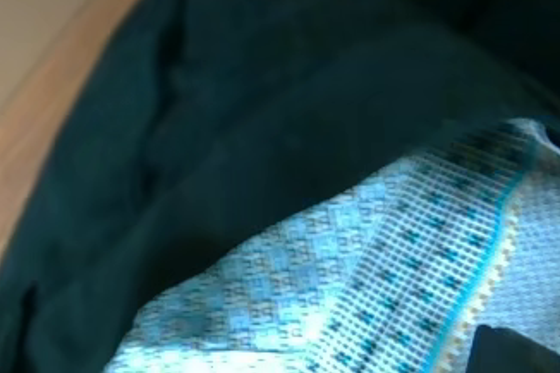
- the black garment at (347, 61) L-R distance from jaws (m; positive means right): +0.03
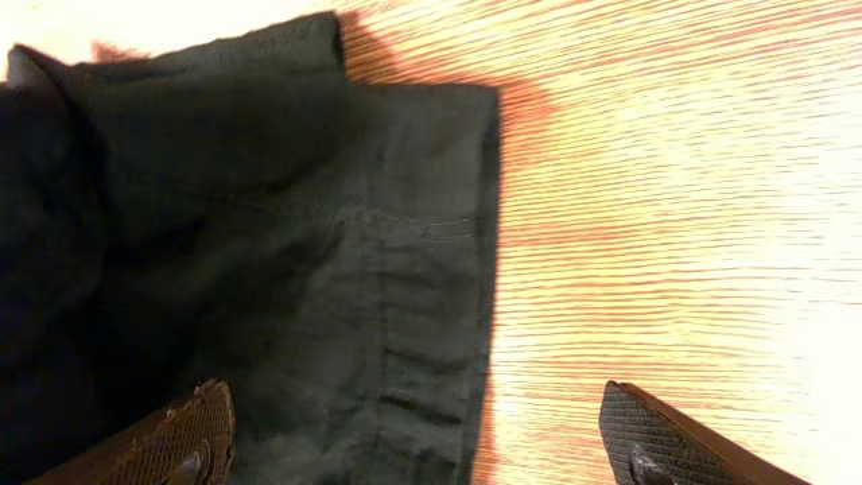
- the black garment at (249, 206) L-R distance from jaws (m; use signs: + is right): -0.09
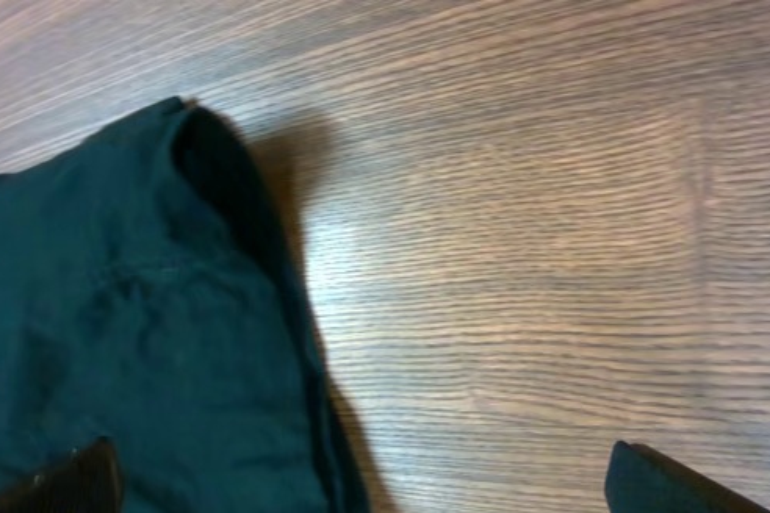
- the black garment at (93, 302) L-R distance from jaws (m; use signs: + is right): -0.14
